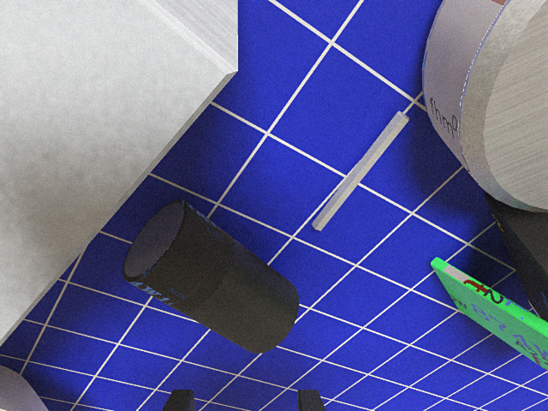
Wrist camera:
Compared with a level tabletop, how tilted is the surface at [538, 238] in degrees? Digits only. 90
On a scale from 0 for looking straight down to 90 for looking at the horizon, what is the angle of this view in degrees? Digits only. 39
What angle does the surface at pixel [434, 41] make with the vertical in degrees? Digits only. 0
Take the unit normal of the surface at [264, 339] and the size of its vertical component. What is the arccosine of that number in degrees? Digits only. 9
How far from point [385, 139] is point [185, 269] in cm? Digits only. 7.8
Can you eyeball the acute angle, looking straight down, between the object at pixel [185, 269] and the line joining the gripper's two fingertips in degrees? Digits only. 50
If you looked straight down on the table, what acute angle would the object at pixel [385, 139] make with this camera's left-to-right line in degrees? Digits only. 61
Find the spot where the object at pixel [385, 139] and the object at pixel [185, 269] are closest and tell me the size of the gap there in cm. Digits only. 2.3
